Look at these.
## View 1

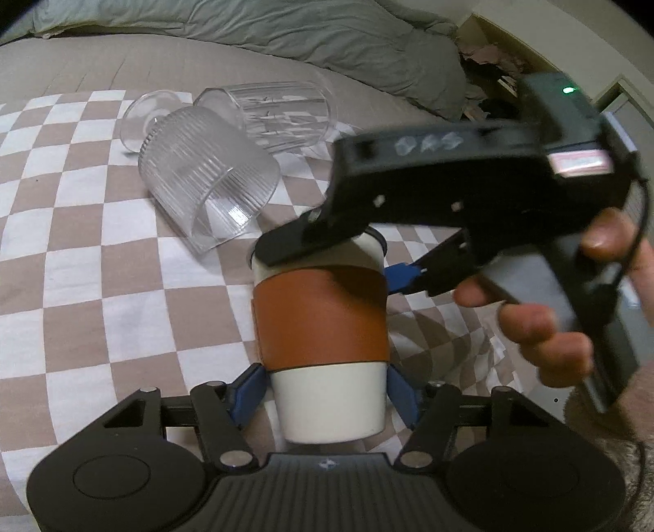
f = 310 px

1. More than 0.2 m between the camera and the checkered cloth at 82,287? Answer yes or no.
no
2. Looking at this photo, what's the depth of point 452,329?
about 0.288 m
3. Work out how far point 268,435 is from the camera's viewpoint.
about 0.155 m
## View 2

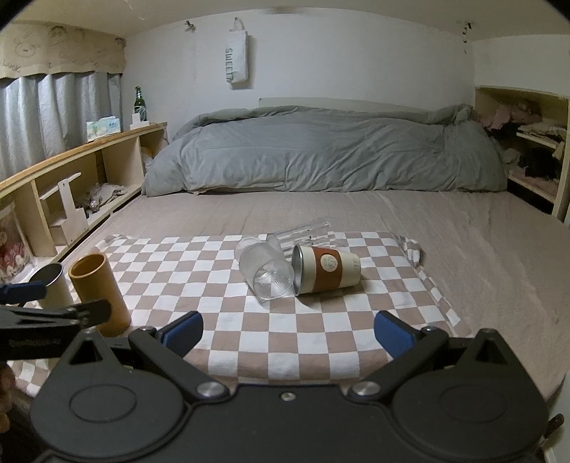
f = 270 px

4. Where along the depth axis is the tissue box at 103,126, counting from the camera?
about 0.895 m
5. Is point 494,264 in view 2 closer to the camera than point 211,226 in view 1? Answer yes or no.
no
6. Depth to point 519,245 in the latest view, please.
about 0.652 m
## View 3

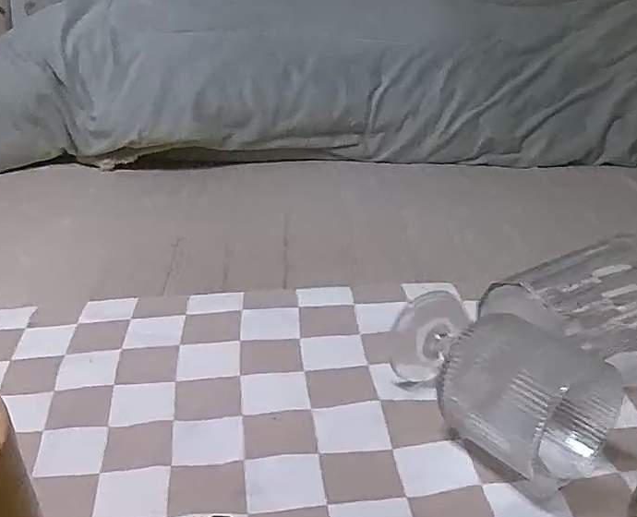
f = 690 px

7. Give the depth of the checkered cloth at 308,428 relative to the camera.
about 0.373 m
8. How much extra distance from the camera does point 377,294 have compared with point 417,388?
about 0.107 m
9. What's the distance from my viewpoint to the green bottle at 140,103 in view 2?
about 1.190 m
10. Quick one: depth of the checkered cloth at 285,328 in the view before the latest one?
about 0.367 m
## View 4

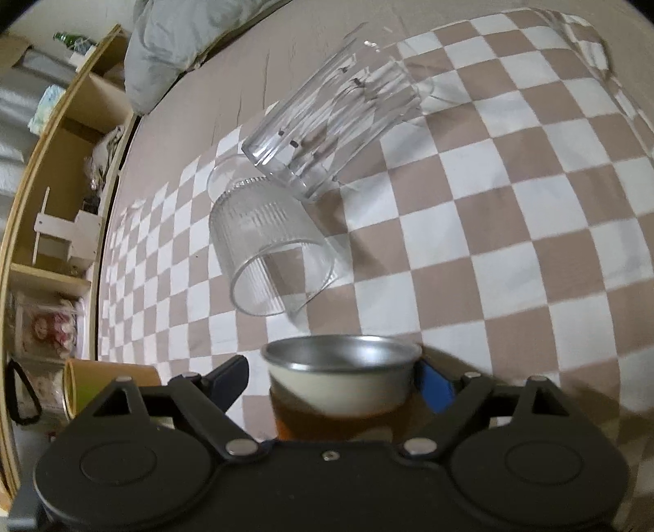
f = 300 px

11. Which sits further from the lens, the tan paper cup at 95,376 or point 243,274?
the tan paper cup at 95,376
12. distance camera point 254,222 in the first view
about 0.223 m
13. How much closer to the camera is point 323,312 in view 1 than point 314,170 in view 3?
0.887 m
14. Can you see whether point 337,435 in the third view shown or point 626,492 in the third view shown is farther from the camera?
point 337,435 in the third view shown
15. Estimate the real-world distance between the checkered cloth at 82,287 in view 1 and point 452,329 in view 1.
about 0.311 m
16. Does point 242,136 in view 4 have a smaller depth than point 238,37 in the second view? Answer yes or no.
yes
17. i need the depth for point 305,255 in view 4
about 0.227 m
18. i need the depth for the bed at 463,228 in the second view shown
about 0.784 m
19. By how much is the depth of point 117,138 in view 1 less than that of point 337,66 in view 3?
0.837 m
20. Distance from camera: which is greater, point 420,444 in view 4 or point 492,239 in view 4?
point 492,239 in view 4
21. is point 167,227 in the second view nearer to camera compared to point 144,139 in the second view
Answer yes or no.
yes
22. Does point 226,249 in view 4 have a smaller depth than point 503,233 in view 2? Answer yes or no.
yes
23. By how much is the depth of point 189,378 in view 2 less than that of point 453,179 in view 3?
0.930 m
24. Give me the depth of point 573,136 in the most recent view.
about 0.136 m
